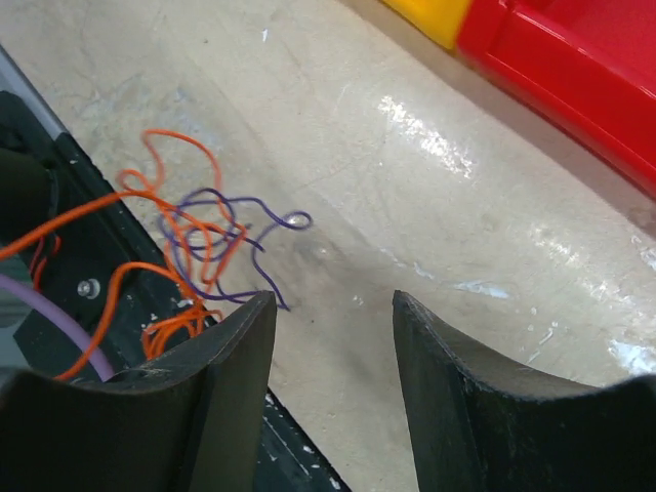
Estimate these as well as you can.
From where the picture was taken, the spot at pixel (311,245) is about 0.221 m away.
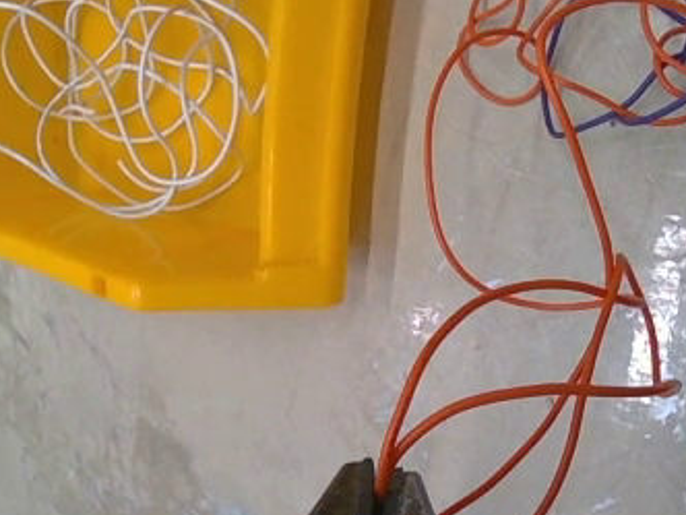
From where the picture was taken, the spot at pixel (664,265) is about 0.233 m away.
